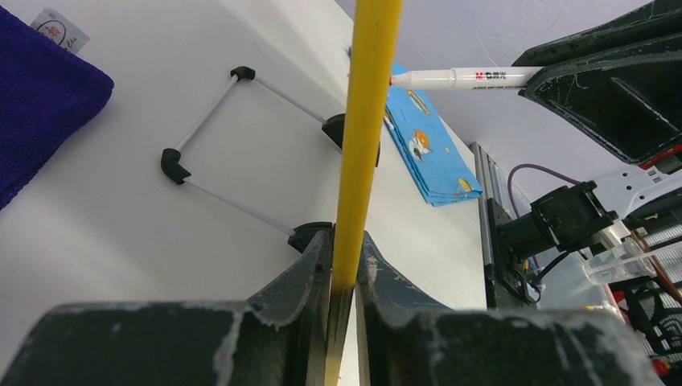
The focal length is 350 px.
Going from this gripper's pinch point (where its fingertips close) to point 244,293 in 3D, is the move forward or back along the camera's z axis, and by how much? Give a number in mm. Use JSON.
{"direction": "forward", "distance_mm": 71}

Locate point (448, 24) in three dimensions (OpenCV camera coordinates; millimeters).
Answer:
(199, -331, 675)

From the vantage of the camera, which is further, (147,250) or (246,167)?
(246,167)

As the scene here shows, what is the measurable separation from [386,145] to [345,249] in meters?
0.394

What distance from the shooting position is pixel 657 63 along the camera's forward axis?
15.0 centimetres

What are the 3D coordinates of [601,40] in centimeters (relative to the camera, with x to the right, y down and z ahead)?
(11.8, -7.1, 16.0)

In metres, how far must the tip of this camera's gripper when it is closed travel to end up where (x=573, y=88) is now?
0.126

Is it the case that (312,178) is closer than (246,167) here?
No

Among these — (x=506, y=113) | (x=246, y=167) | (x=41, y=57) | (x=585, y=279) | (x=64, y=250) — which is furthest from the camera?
(x=585, y=279)

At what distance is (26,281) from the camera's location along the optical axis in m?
0.152

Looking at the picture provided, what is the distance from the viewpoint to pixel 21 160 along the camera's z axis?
16.6 cm

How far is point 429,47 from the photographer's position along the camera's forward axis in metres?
0.708

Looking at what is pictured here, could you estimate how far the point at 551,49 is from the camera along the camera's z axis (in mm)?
162

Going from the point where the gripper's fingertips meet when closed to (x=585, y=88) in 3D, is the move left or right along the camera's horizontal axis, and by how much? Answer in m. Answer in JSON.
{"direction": "right", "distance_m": 0.112}

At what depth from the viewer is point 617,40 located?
0.160 m

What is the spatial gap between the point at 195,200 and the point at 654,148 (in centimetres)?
26.4

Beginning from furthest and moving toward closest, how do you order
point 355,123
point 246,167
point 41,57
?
1. point 246,167
2. point 41,57
3. point 355,123

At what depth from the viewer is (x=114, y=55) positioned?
0.244 meters

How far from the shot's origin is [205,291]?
20.4 cm

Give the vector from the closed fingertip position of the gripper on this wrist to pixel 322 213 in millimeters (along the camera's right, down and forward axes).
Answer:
(-20, -1, 160)

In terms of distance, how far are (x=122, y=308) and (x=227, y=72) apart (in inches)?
12.65

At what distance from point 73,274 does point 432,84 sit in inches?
7.51

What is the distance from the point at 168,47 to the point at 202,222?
6.34 inches

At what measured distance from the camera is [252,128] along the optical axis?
30.4 cm

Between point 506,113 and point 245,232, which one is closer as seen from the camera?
point 245,232

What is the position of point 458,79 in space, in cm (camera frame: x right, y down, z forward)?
(5.0, -5.2, 15.5)

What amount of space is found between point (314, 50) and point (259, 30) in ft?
0.291
